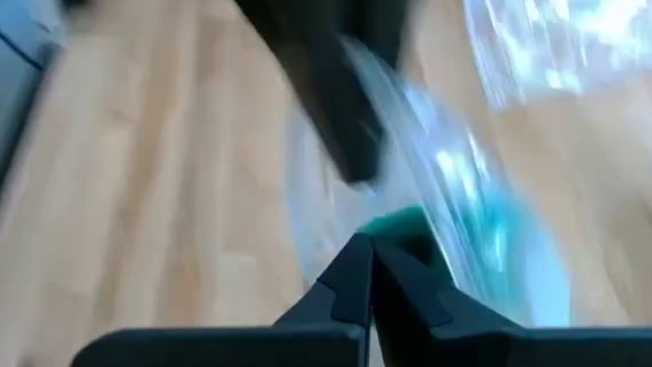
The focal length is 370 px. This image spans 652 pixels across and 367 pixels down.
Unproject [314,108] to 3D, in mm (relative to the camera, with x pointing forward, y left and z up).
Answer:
(94, 3, 19)

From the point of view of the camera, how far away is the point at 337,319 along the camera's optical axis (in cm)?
6.0

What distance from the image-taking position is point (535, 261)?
9.70 inches

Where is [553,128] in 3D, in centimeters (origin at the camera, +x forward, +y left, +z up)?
(29.3, -18.4, 4.4)

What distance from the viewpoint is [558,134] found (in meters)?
0.290

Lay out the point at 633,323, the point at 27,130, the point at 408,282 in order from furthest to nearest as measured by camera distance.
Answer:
the point at 27,130 → the point at 633,323 → the point at 408,282

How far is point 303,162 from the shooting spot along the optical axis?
0.300m

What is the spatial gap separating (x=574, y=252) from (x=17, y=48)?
1.793 feet

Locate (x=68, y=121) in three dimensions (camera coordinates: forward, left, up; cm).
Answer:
(34.4, 23.4, 5.6)

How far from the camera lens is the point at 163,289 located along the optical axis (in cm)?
26.3

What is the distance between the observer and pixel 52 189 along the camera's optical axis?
1.020 ft

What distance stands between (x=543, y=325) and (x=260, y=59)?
0.316 m

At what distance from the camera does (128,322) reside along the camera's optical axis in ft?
0.836

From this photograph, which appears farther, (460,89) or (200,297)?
(460,89)

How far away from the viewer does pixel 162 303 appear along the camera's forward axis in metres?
0.259

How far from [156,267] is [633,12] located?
0.473 metres

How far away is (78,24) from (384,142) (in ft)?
1.463

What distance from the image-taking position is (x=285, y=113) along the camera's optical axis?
32.5cm

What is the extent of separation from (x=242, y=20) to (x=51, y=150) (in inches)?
8.45

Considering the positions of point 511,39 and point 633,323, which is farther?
point 511,39

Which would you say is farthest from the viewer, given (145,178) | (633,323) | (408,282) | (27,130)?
(27,130)

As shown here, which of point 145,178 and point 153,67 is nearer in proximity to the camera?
point 145,178

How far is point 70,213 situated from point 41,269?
0.045 meters
